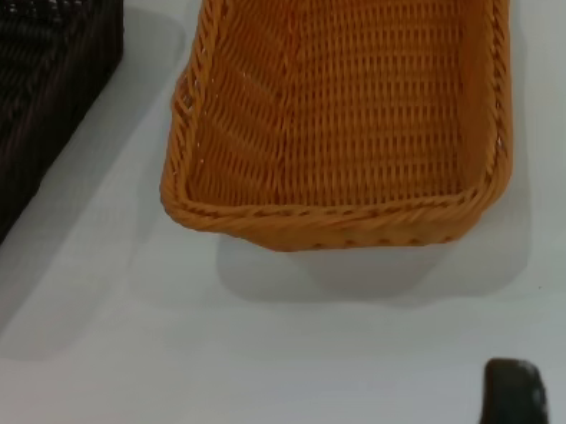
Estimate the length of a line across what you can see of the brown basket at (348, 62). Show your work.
Physical size ≈ 18.8 cm
Edges: (192, 47), (509, 47)
Apparent size = 509 − 192 = 317 px
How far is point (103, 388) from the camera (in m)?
0.505
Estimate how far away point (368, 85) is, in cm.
58.2
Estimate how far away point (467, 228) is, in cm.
48.8
